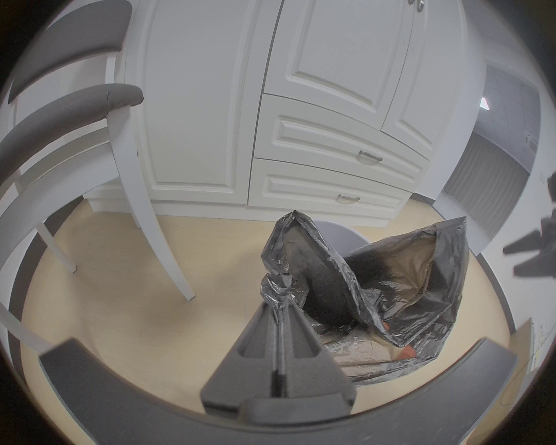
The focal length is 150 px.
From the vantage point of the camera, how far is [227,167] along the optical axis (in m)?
0.436

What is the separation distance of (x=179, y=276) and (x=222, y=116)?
1.318 ft

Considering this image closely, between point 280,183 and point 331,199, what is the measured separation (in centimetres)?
22.7

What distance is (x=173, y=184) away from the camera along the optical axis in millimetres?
443

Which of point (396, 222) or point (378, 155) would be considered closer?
point (378, 155)

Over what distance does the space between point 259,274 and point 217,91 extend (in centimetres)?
52.0

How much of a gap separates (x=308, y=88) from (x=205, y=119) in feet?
0.934

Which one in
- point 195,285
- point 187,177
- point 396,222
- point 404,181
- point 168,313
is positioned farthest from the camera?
point 396,222

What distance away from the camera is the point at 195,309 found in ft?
1.059

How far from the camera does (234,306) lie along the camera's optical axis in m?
0.356

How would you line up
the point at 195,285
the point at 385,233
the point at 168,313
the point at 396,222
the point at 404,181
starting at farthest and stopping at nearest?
1. the point at 396,222
2. the point at 385,233
3. the point at 404,181
4. the point at 195,285
5. the point at 168,313

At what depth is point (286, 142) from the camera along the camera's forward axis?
1.341ft

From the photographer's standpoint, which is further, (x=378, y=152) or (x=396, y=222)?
(x=396, y=222)

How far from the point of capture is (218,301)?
35.6 cm

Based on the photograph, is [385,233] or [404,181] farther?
[385,233]

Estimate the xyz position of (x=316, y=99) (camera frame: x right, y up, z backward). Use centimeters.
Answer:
(10.5, 33.1, -32.9)

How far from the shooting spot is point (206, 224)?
0.547 m

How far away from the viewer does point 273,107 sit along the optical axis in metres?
0.336

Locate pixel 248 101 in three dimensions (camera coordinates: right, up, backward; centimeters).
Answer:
(-7.4, 31.0, -31.7)

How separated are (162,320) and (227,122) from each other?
1.779 ft

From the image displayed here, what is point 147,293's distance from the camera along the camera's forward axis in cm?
30.8

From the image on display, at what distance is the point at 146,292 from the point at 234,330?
0.876 feet

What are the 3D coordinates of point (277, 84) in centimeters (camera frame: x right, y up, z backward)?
(0.0, 34.7, -29.6)
